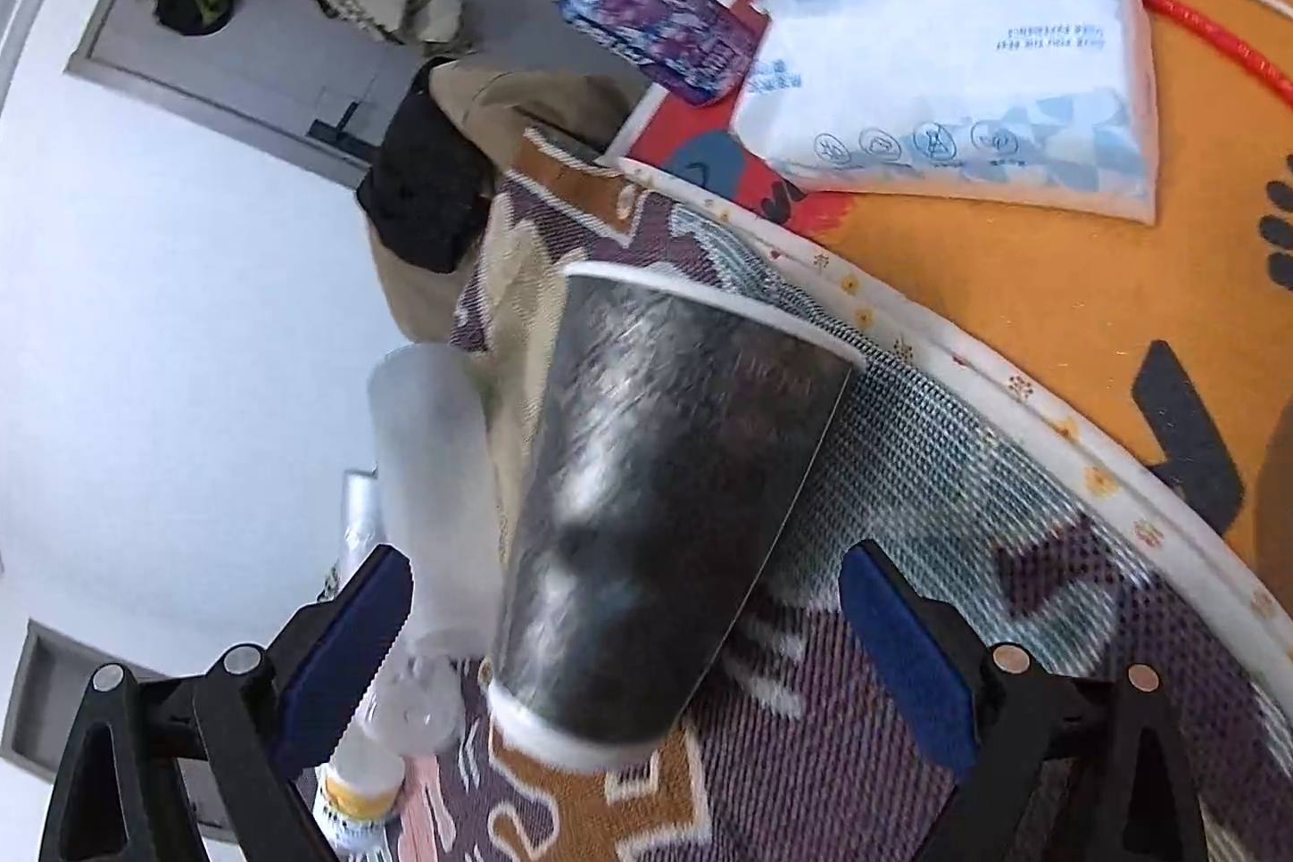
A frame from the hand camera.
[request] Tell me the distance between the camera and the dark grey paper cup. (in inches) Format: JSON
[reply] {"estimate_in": 4.7}
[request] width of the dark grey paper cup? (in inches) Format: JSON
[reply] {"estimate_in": 2.5}
